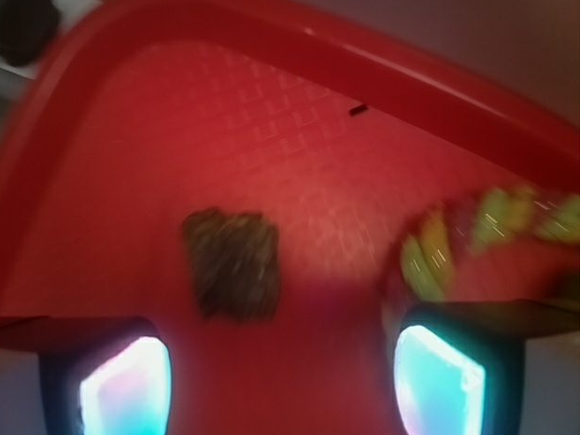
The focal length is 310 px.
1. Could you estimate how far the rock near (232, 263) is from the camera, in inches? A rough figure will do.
5 in
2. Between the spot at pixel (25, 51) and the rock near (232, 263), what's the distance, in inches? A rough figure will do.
5 in
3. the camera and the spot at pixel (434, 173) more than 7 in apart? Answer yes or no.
no
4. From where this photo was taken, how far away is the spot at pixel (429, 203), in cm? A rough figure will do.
12 cm
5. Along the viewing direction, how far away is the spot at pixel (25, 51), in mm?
122 mm
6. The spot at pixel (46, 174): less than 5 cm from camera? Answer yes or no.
no
